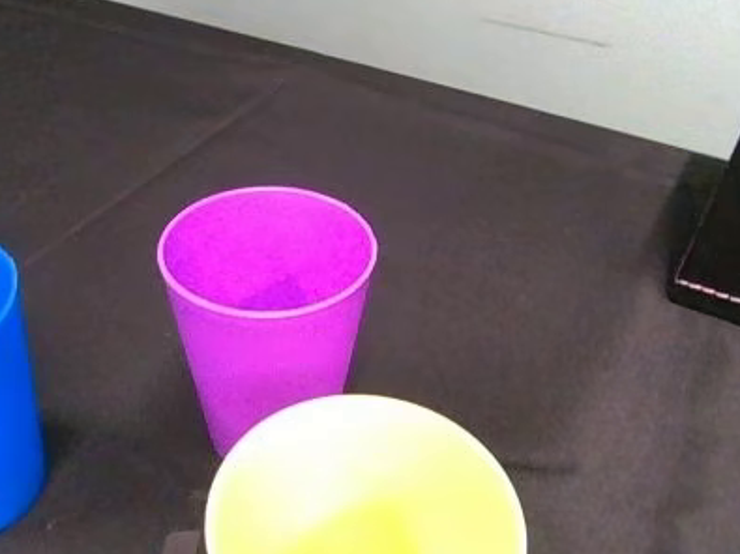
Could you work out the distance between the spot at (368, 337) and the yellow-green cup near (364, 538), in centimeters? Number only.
13.5
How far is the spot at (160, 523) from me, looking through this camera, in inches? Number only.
9.1
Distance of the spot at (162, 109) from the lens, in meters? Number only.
0.455
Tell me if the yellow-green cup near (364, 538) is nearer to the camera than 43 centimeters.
yes
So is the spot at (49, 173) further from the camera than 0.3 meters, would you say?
yes
